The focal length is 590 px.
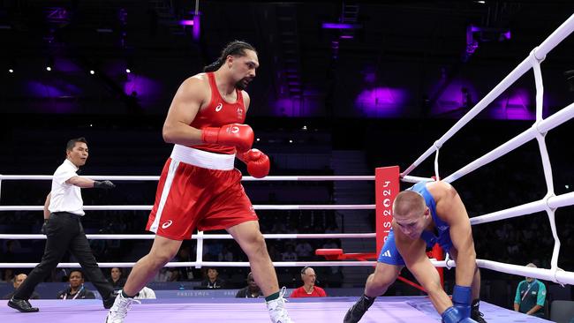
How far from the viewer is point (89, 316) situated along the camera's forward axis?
311cm

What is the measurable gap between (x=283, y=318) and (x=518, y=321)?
991 mm

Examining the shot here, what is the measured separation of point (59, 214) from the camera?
3572 millimetres

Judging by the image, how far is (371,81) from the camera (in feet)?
51.7

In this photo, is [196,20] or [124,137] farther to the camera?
[124,137]

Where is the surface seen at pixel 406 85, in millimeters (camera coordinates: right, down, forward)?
(3240, -2068, 15883)

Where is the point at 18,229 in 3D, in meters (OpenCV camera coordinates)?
(-4.93, 1.24, 10.79)

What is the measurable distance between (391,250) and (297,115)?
45.9 feet

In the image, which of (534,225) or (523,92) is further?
(523,92)

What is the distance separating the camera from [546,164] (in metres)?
2.06

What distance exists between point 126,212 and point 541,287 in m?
8.07

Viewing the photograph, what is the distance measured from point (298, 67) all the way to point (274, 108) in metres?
2.61

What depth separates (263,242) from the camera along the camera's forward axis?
250cm

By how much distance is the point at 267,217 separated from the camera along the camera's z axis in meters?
11.9

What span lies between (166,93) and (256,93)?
2.41 meters

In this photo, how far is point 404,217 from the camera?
79.4 inches

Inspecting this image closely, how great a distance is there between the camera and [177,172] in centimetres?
245

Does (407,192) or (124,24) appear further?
(124,24)

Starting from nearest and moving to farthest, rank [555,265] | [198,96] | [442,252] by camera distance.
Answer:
[555,265] < [198,96] < [442,252]

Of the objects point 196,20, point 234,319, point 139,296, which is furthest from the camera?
point 196,20

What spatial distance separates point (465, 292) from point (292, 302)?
1.78m

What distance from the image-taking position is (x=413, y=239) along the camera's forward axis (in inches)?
88.4

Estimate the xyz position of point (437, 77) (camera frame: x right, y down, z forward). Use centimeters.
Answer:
(402, -225, 1567)
